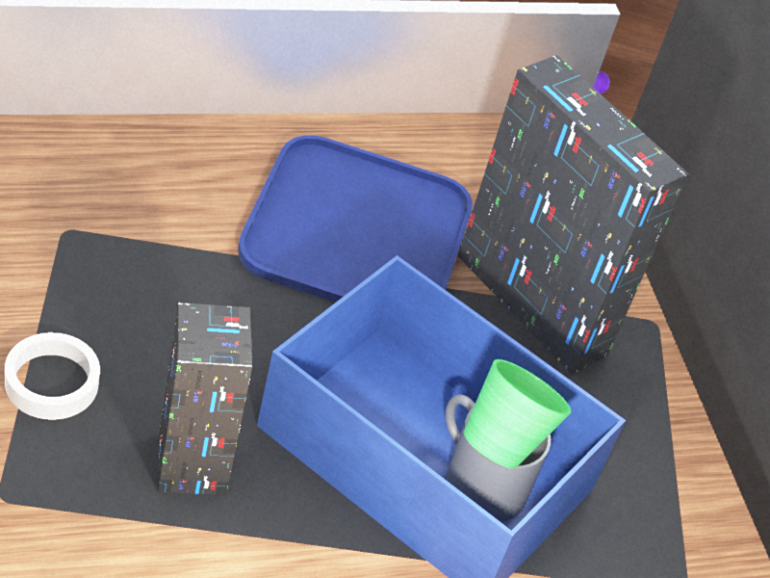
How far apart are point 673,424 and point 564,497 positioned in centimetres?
24.7

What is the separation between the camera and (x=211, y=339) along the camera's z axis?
148.8 centimetres

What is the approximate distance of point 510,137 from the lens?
175.7cm

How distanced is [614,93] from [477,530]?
1635 millimetres

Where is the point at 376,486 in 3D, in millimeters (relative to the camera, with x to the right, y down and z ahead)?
(-8, 196, 1605)

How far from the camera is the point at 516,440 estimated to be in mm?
1554

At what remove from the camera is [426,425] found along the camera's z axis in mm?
1728

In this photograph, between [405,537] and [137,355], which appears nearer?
[405,537]

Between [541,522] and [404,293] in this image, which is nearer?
[541,522]

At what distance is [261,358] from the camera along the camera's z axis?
1.75m

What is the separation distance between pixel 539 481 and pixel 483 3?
62.2cm

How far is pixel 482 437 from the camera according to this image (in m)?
1.56

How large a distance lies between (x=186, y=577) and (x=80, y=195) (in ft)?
1.72

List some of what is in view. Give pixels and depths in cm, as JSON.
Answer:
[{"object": "tray", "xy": [350, 219], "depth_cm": 191.9}]

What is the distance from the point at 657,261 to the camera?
2.14 m

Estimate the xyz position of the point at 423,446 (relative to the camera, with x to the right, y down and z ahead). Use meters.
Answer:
(0.040, 0.166, 1.707)

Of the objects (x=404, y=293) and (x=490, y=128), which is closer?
(x=404, y=293)

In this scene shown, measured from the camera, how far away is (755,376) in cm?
190.6
